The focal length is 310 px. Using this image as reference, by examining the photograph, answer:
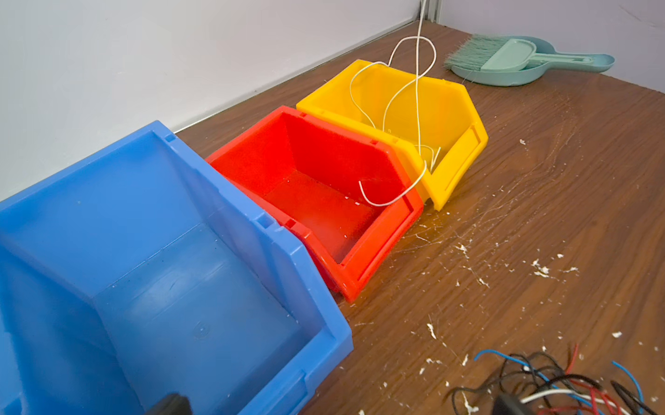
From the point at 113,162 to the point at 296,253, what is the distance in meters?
0.202

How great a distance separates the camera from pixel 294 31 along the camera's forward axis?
1.883 ft

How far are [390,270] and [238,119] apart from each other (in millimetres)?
342

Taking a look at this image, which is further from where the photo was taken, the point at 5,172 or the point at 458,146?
the point at 5,172

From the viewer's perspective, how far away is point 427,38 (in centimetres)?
63.5

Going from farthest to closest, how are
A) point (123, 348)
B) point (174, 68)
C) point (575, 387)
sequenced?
point (174, 68) → point (123, 348) → point (575, 387)

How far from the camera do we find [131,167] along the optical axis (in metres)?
0.286

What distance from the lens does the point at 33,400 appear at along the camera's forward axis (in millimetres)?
145

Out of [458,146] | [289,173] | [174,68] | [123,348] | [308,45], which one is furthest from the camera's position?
[308,45]

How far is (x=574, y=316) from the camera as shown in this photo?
0.253m

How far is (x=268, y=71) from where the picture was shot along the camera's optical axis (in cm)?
58.4

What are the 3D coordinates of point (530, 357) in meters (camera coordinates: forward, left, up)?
(0.234, -0.153, -0.109)

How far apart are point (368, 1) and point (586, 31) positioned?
0.372m

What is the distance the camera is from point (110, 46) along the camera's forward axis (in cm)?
42.7

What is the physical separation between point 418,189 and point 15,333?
0.300 metres

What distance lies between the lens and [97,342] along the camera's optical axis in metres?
0.254

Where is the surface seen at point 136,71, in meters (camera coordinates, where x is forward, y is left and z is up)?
(0.459, 0.280, 0.180)

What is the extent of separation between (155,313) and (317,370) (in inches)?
7.14

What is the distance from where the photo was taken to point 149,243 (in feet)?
1.070

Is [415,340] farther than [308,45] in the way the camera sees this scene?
No

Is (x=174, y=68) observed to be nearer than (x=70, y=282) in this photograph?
No

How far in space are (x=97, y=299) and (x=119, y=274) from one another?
28 mm

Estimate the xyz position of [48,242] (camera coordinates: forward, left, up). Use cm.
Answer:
(26.2, 23.7, -2.7)
